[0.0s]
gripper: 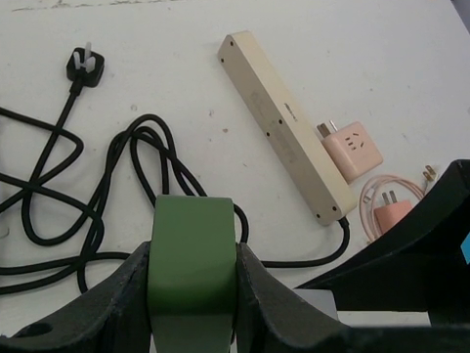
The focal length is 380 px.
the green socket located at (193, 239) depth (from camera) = 128mm.
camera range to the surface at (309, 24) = 566mm.
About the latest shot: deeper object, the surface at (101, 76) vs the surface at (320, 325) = The surface at (101, 76).
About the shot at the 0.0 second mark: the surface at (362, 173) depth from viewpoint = 433mm.
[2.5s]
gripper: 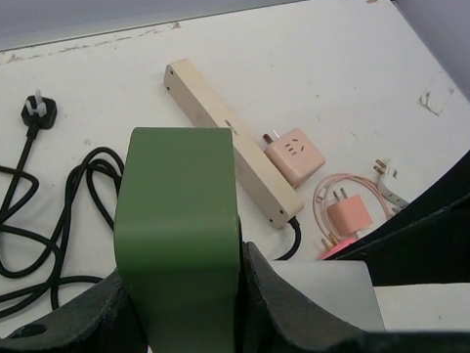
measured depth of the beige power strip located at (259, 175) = 450mm.
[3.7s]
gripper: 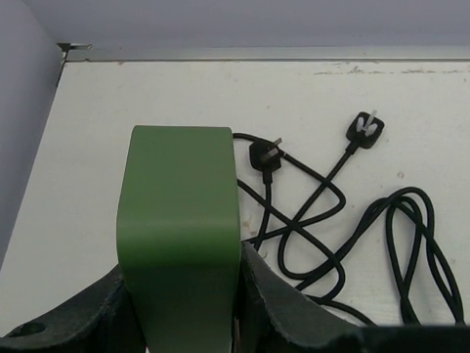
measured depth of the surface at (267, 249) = 424mm.
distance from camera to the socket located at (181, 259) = 95mm.
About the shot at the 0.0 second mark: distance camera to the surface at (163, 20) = 477mm.
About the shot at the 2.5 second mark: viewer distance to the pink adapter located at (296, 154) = 464mm.
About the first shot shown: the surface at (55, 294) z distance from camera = 330mm.
